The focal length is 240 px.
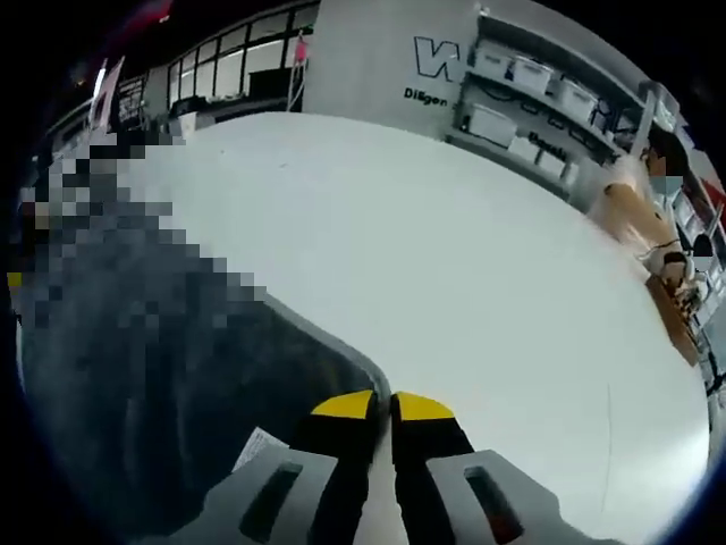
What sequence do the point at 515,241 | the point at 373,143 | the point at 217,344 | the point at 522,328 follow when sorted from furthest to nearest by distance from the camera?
1. the point at 373,143
2. the point at 515,241
3. the point at 522,328
4. the point at 217,344

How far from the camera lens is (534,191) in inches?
20.54

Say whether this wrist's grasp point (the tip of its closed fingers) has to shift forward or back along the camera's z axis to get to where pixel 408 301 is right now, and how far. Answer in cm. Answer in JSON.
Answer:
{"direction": "forward", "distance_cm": 4.6}

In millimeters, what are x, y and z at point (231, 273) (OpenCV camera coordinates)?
(-109, -8, 162)

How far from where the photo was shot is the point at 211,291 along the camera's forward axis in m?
0.144

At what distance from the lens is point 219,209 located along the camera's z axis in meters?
0.220

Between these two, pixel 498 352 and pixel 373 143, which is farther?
pixel 373 143

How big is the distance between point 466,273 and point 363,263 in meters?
0.095

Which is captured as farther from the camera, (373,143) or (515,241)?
(373,143)

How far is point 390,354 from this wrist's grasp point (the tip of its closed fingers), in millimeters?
18

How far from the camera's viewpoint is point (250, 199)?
0.241m

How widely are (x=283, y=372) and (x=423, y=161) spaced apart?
1.520 ft

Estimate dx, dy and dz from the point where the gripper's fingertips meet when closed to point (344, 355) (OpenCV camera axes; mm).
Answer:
(-29, -14, 5)

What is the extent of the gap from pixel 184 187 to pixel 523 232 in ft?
1.672

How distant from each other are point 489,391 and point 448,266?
0.116 metres

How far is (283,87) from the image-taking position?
205.1 cm

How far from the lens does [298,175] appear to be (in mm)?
301

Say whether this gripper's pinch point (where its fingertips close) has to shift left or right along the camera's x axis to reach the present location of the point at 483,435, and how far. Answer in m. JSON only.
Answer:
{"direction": "right", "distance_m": 0.053}

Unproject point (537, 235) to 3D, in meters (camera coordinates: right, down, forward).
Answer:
(0.255, -0.074, 0.310)

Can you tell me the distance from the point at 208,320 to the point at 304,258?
90mm

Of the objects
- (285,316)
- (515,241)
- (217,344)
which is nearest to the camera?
(217,344)

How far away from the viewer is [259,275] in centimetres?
16.6

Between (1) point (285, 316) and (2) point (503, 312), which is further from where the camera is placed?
(2) point (503, 312)

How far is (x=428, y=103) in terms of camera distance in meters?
1.846

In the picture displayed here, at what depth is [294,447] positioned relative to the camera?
2.31 inches

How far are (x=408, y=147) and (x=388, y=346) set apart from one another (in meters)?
0.528

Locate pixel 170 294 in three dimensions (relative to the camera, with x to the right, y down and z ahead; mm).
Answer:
(-154, 9, 133)
